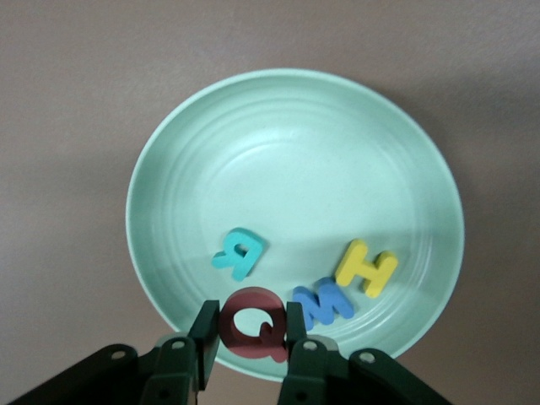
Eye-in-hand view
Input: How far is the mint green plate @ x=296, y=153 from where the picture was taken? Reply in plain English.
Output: Depth: 19.7cm.
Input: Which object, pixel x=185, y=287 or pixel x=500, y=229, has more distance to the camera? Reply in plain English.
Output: Pixel x=185, y=287.
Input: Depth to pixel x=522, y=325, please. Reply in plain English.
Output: Close to 21.1cm.
